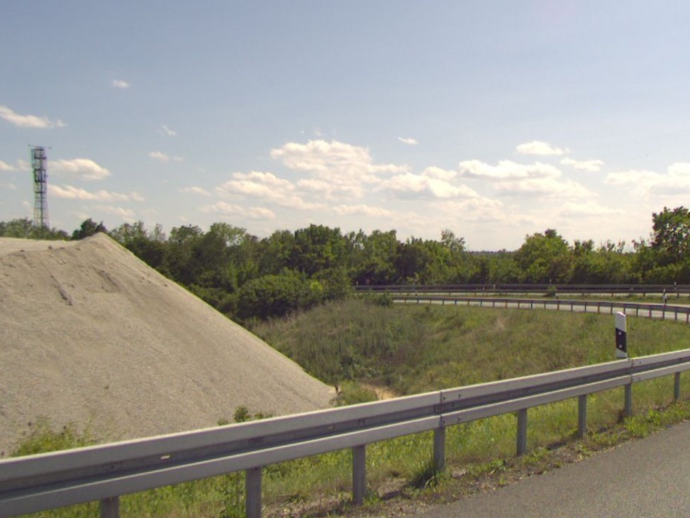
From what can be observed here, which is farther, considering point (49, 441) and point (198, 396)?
point (198, 396)

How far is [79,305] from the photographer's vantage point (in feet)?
107

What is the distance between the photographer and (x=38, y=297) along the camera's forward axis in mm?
32068

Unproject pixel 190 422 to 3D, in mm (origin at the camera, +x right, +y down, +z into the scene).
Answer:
(-6264, 6429, 29520)

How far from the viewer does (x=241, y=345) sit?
3841cm

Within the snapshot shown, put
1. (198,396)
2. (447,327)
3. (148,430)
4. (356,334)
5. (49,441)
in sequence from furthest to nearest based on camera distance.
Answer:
(447,327), (356,334), (198,396), (148,430), (49,441)

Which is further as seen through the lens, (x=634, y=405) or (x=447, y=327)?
(x=447, y=327)

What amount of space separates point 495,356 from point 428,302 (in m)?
28.9

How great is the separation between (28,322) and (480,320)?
107 feet

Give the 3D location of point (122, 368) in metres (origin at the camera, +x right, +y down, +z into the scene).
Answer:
(-9.28, 4.40, 30.55)

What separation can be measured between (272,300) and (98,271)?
37868mm

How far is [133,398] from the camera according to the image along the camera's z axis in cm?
2923

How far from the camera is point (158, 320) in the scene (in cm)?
3539

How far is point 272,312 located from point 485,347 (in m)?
31.2

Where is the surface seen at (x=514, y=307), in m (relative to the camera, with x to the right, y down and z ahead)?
(13.90, 3.84, 58.17)

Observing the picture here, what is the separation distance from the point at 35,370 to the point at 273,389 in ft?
37.0

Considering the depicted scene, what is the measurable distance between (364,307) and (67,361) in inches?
1300

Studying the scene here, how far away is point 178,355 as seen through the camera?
33495 millimetres

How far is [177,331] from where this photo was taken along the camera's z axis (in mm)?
35287

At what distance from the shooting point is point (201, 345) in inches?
1392

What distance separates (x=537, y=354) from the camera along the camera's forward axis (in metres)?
38.9

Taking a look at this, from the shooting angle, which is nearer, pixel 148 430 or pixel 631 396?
pixel 631 396

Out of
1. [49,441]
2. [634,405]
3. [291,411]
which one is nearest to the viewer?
[634,405]
